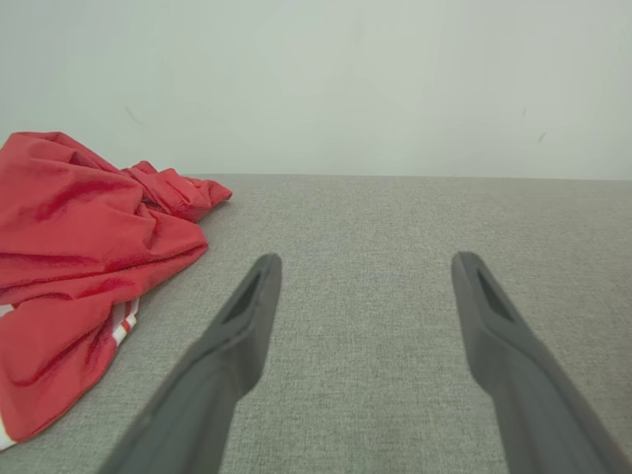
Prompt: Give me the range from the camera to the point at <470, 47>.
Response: In camera coordinates, the point at <470, 47> has a depth of 53.9 cm.

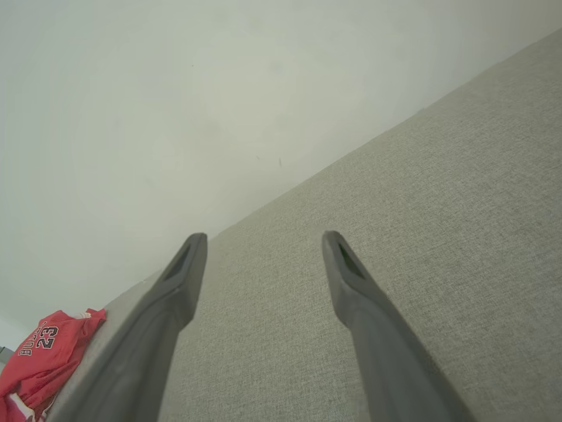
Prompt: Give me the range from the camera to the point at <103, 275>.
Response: In camera coordinates, the point at <103, 275> has a depth of 80.4 cm.

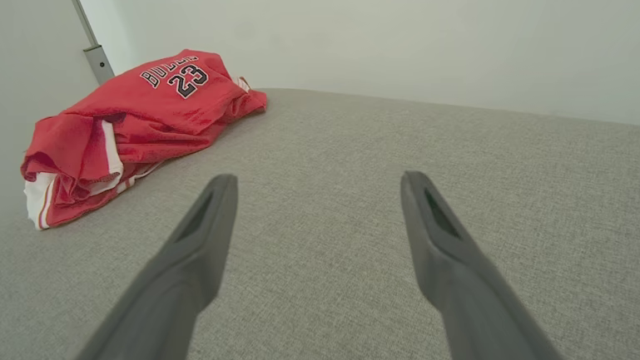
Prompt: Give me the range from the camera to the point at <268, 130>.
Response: In camera coordinates, the point at <268, 130> has a depth of 43.0 cm.

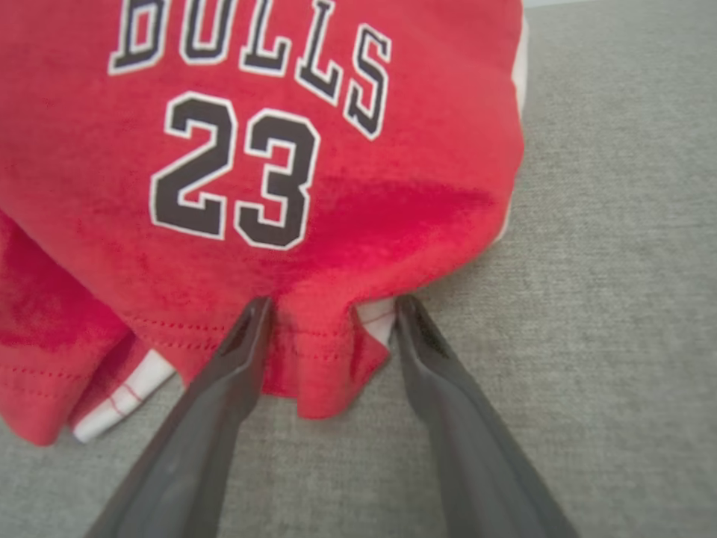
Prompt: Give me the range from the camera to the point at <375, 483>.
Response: In camera coordinates, the point at <375, 483> has a depth of 8.3 cm.

